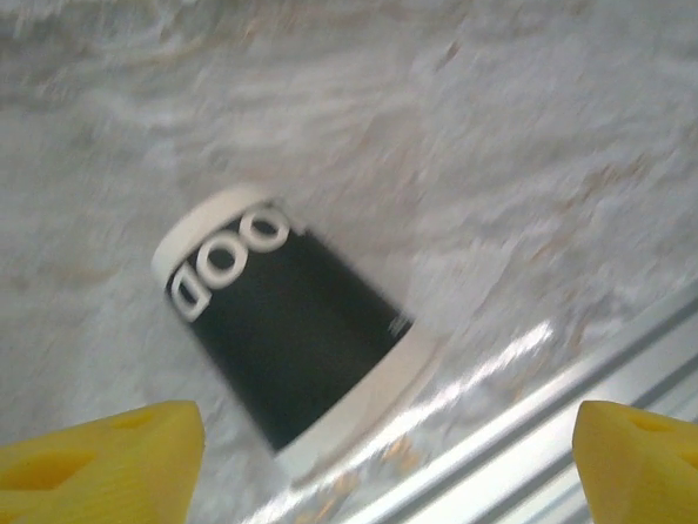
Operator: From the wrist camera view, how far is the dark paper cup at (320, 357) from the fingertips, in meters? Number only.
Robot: 0.074
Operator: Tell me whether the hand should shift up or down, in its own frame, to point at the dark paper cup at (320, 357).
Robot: down
